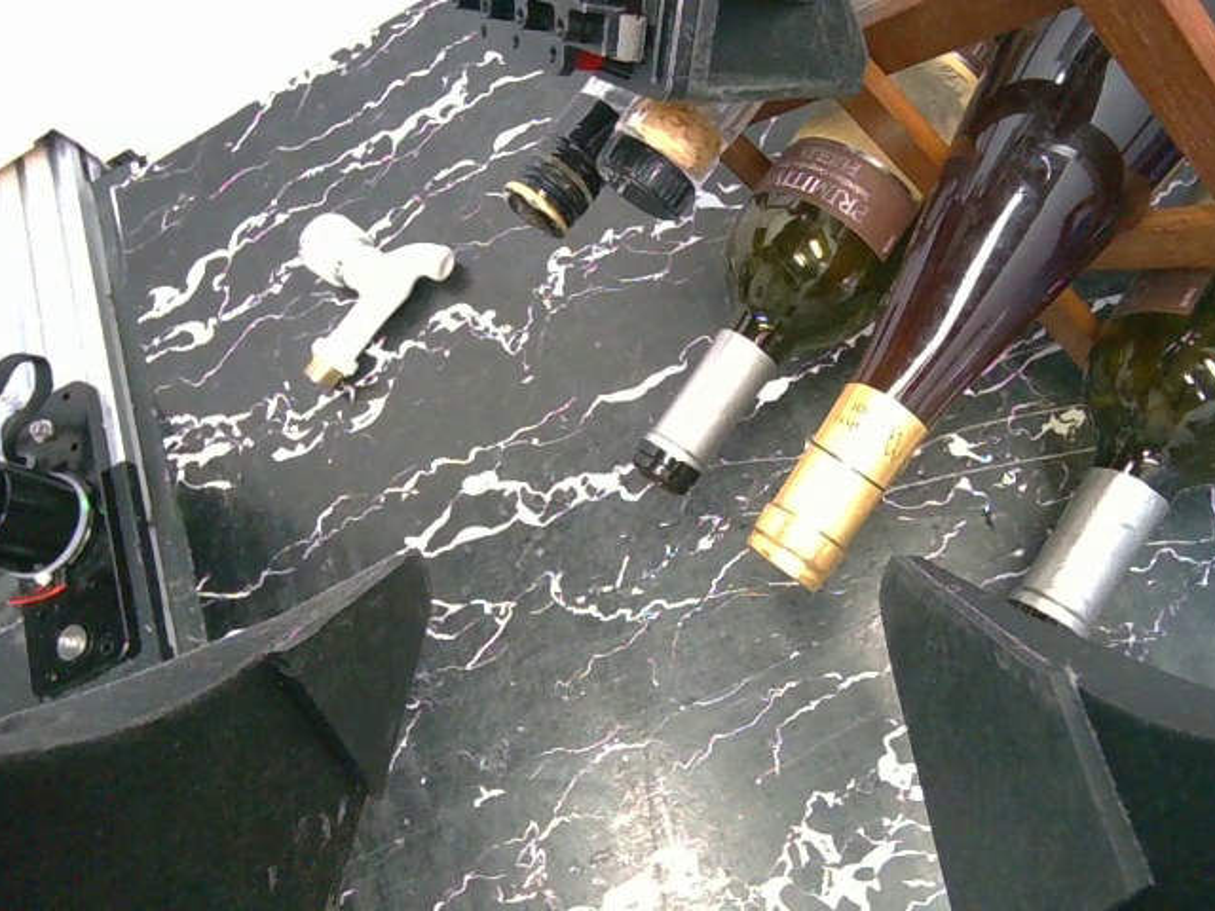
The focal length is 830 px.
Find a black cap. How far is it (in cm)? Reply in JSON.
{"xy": [642, 175], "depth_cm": 21.8}
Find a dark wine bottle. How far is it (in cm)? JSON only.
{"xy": [1062, 147], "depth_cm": 24.8}
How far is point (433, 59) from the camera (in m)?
0.552
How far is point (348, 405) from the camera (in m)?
0.490
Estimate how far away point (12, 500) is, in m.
0.452
